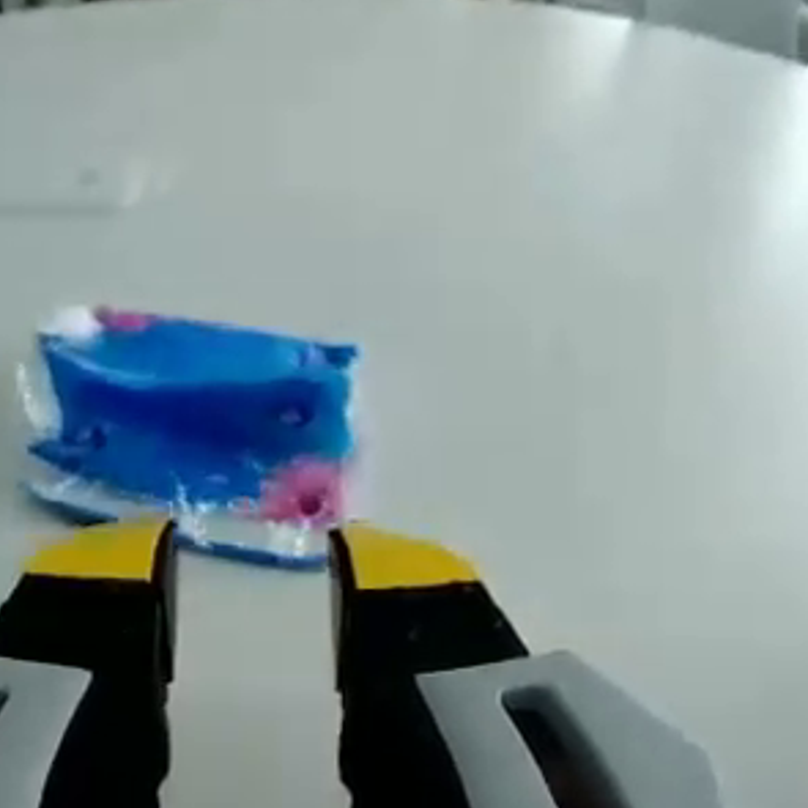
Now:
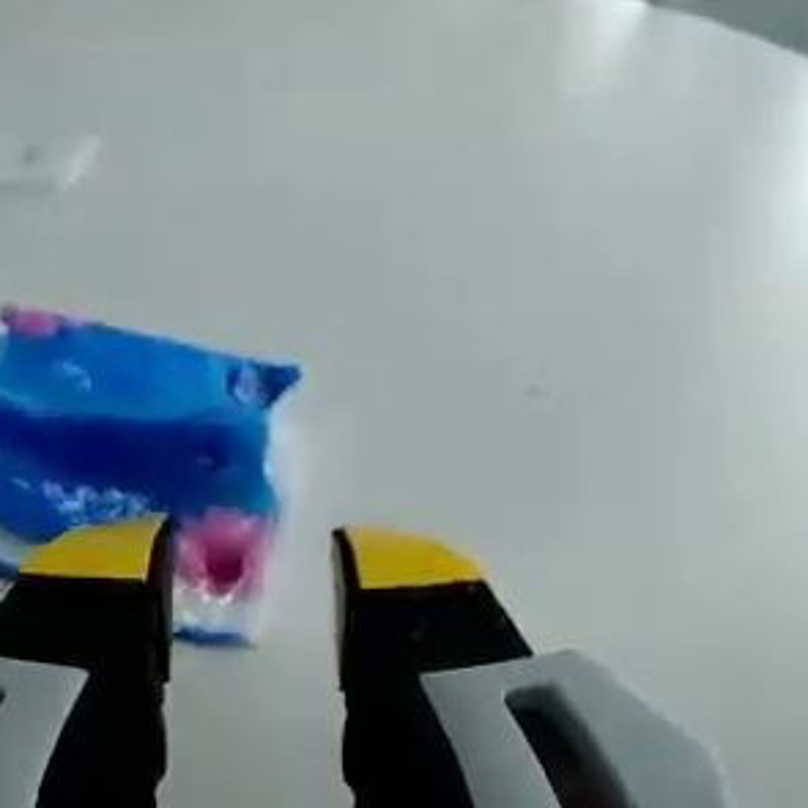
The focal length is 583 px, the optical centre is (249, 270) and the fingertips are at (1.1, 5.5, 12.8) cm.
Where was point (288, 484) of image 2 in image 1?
[364, 431]
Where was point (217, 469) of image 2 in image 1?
[302, 424]
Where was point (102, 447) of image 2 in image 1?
[203, 411]
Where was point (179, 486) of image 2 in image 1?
[270, 439]
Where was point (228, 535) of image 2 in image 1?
[314, 476]
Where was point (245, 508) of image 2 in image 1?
[326, 453]
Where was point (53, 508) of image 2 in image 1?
[161, 468]
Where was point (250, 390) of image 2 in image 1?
[319, 364]
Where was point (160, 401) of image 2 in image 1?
[250, 370]
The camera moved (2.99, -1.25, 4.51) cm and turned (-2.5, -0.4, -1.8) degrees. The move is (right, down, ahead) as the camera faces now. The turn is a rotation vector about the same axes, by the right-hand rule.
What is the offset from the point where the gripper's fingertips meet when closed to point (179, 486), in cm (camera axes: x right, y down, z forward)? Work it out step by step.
In image 1: (270, 439)
Lens distortion: small
With the camera's turn undone = (270, 439) rotated by (2.5, 0.4, 1.8) degrees = (269, 412)
Disparity in x = 269 - 179 = 90 px
Pixels from centre = 269 - 249 = 20 px
Depth = (focal length × move right - pixels from centre × move ahead) / disparity = (583 × 2.99 - 20 × 4.51) / 90 = (1743.17 - 90.2) / 90 = 1652.97 / 90 = 18.4 cm
Right of the camera ≈ -2.3 cm
Down from the camera ≈ 7.2 cm
From the fingertips = (right, down, depth) - fingertips = (-2.3, 7.2, 18.4) - (1.1, 5.5, 12.8) = (-3.4, 1.7, 5.6) cm
Would closing now pinch that exact spot? no
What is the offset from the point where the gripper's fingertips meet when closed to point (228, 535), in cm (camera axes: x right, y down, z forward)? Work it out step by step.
In image 1: (314, 476)
Lens distortion: too large to triangulate
Estimated depth ≈ 17.0 cm
Right of the camera ≈ -0.7 cm
Down from the camera ≈ 8.4 cm
From the fingertips = (right, down, depth) - fingertips = (-0.7, 8.4, 17.0) - (1.1, 5.5, 12.8) = (-1.8, 2.9, 4.2) cm
Would closing now pinch that exact spot? no
